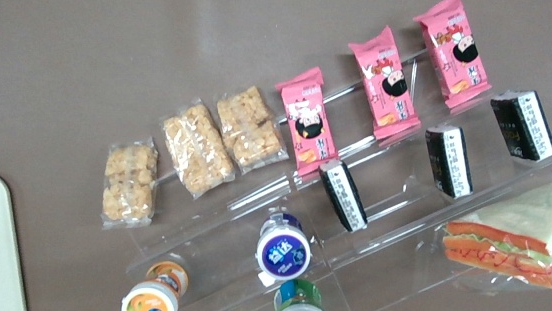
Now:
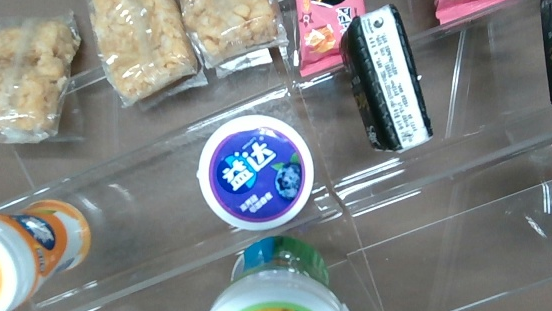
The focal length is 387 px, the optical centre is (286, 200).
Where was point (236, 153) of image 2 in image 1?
[274, 247]
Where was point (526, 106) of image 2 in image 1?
hidden
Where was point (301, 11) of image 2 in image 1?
[295, 142]
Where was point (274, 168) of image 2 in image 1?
[292, 252]
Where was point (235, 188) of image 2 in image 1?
[274, 262]
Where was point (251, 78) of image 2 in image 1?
[265, 169]
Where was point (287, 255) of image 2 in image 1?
[301, 293]
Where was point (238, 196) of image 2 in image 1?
[276, 266]
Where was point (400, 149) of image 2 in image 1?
[351, 231]
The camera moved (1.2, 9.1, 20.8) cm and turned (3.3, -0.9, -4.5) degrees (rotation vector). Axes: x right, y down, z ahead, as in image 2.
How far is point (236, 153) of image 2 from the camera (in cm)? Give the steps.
Match in image 1: (274, 247)
Lens distortion: small
With the camera's turn undone = (274, 247) rotated by (-3.3, 0.9, 4.5) degrees = (275, 269)
Disparity in y = 269 - 153 = 116 px
Pixels from centre = 269 - 200 = 69 px
Depth = (focal length * move down - pixels from centre * move ahead) / disparity = (387 * 9.1 - 69 * 20.8) / 116 = (3521.7 - 1435.2) / 116 = 2086.5 / 116 = 18.0 cm
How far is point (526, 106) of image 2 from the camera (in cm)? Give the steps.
Match in image 1: hidden, so can't triangulate
Estimated depth: about 34.0 cm
